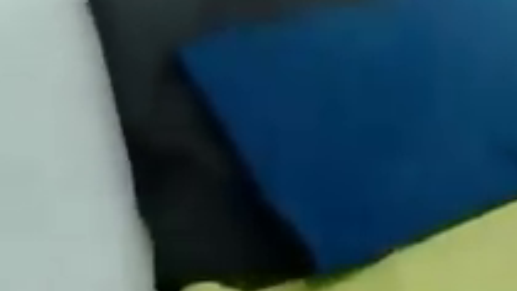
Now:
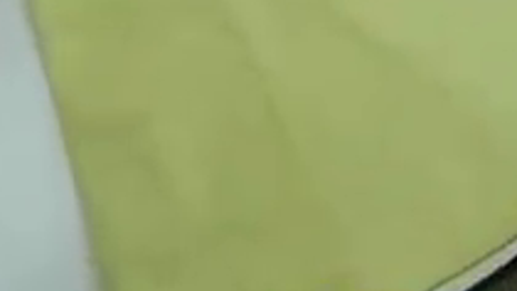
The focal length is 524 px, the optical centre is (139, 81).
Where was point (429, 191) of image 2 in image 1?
out of view
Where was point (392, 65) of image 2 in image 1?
out of view
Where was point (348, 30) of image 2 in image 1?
out of view
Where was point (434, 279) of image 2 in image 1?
out of view
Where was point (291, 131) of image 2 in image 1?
out of view
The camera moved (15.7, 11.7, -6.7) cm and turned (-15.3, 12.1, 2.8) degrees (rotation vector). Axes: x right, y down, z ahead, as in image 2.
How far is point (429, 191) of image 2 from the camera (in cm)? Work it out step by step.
Same point in image 1: out of view, so can't triangulate
Depth ≈ 16.9 cm
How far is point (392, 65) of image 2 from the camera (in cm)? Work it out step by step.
Same point in image 1: out of view, so can't triangulate
Depth ≈ 19.2 cm
